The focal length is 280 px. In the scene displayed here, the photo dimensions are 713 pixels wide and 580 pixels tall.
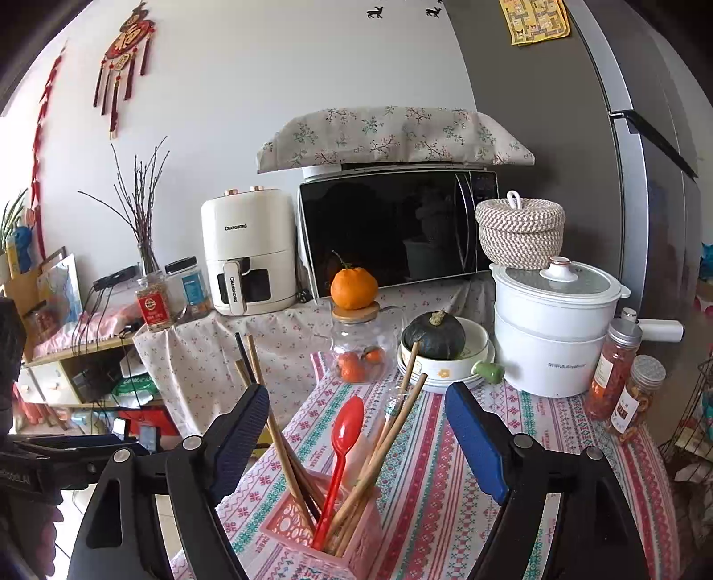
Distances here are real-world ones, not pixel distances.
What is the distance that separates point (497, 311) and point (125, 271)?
113.2 cm

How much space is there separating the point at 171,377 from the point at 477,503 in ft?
2.430

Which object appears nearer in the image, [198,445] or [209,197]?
[198,445]

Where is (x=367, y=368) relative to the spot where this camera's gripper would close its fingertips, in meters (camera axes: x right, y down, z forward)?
(0.016, 0.066, 0.381)

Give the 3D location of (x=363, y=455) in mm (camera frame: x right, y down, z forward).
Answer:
(4, 108, 190)

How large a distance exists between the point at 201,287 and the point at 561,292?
2.450 ft

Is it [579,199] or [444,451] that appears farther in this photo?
[579,199]

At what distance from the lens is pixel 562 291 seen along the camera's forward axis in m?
0.306

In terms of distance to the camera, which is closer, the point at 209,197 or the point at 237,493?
the point at 237,493

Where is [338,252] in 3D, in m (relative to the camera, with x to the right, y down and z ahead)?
(-0.040, -0.123, 0.539)

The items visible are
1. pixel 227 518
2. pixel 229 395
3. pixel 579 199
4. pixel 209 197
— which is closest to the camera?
pixel 227 518

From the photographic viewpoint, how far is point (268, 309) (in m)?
0.618

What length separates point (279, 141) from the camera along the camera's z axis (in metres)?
0.404

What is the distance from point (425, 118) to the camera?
1.441 feet

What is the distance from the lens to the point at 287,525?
0.178m

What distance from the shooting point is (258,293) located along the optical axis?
596 mm

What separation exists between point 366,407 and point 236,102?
937mm

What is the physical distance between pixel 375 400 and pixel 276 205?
0.461m

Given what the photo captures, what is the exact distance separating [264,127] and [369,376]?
77.9 cm

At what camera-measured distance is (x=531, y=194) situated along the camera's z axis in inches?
23.80

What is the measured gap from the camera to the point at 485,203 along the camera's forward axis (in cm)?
42.2

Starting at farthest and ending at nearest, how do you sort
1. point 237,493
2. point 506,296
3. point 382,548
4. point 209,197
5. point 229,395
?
point 209,197 > point 229,395 > point 506,296 > point 237,493 > point 382,548

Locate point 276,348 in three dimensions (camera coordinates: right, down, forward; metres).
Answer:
(-0.192, 0.081, 0.627)

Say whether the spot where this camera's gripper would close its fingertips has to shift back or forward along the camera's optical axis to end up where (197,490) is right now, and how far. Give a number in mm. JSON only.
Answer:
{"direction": "back", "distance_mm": 80}

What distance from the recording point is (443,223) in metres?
0.555

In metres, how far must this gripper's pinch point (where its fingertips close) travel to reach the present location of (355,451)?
0.089

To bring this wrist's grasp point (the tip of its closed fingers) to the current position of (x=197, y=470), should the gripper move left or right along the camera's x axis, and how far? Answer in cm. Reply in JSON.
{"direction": "left", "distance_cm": 4.5}
